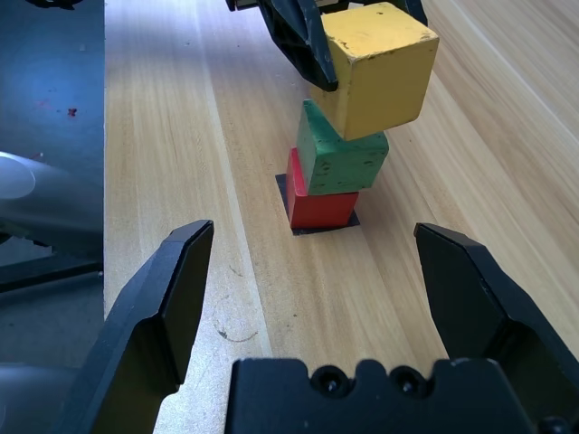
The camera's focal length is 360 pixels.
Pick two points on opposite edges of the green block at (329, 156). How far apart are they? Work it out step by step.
Actual size ≈ 5.1 cm
Opposite edges: (296, 141), (376, 177)
Apparent size = sqrt((376 - 296)^2 + (177 - 141)^2) = 88 px
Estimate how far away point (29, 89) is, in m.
1.277
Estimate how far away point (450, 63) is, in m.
0.351
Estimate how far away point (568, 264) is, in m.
0.237
